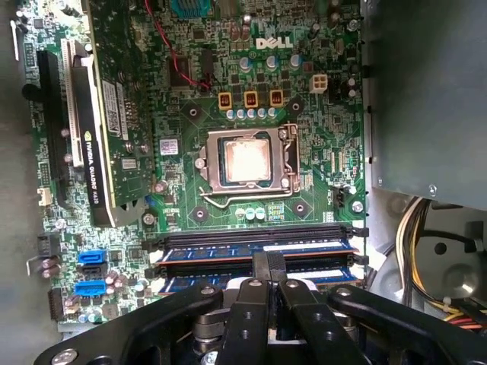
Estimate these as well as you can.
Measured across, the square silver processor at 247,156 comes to 33 millimeters.
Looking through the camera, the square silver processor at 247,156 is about 218 millimeters away.
